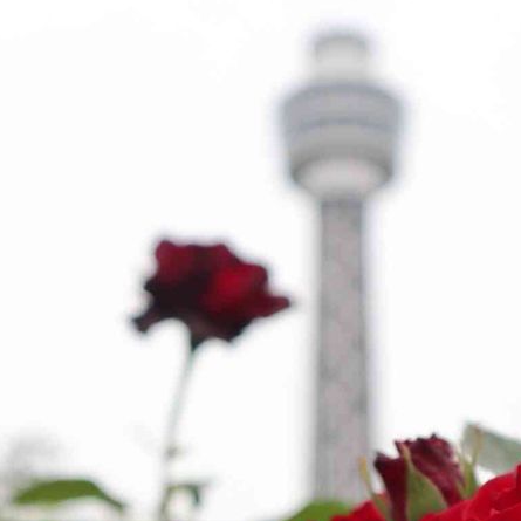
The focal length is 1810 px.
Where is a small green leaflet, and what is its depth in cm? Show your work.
Position in the image: (64, 493)
Edge pixels: (16, 493), (124, 502)
Span in pixels = sqrt((124 - 16)^2 + (502 - 493)^2) = 108 px
True span ≈ 4.2 cm
Depth = focal length * true span / span in pixels = 1810 * 4.2 / 108 = 70.4 cm
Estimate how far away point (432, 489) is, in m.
0.443
